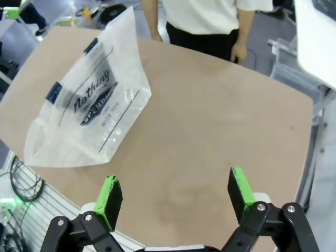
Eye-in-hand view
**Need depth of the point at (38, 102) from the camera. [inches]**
Around 24.0 inches.

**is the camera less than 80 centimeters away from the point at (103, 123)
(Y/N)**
Y.

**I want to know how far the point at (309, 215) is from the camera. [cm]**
109.0 centimeters, roughly.

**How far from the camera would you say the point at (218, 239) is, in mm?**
The depth is 416 millimeters.

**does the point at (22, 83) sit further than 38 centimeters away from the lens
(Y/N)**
Y.

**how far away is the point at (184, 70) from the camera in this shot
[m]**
Depth: 0.593 meters.

